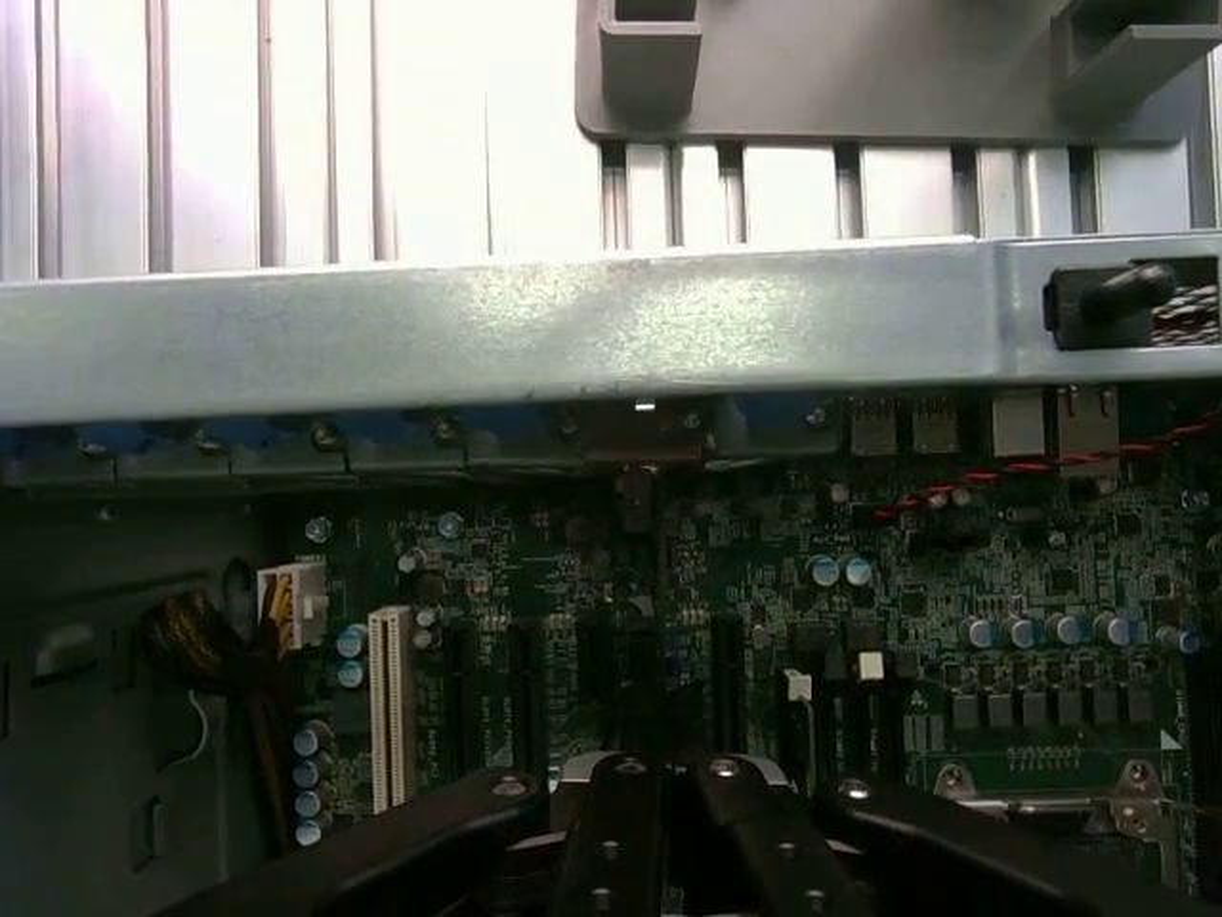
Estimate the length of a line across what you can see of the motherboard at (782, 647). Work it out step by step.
Real size: about 26.4 cm
Edge pixels: (329, 623), (1185, 669)
Apparent size = sqrt((1185 - 329)^2 + (669 - 623)^2) = 857 px
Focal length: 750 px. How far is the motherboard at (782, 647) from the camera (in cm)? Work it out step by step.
Depth = focal length * real size / apparent size = 750 * 26.4 / 857 = 23.1 cm
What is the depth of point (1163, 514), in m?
0.23
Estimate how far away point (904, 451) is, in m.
0.22
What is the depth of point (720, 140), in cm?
25.8
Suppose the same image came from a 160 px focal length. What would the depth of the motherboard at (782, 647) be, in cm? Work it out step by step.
Depth = focal length * real size / apparent size = 160 * 26.4 / 857 = 4.9 cm
